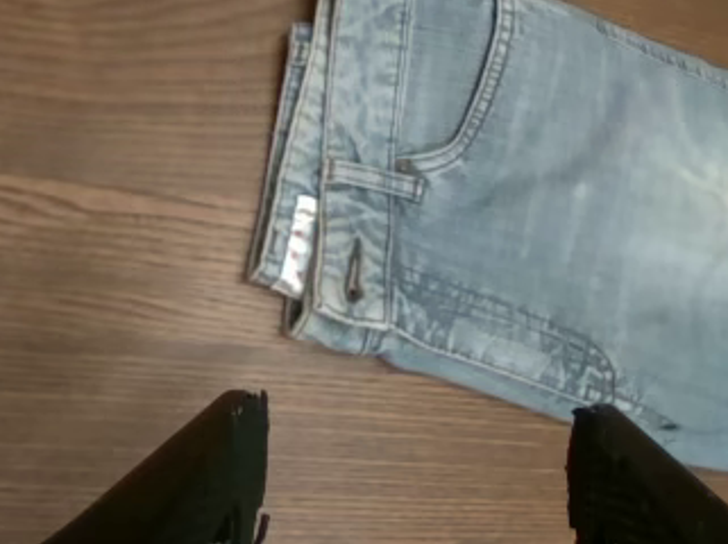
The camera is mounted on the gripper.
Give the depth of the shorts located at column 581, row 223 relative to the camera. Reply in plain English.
Measured from the camera, the shorts located at column 581, row 223 are 16.0 in away.
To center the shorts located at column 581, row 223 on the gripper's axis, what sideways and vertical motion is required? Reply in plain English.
The sideways and vertical offset from the gripper's axis to the shorts located at column 581, row 223 is 3.4 in to the right and 5.3 in down.
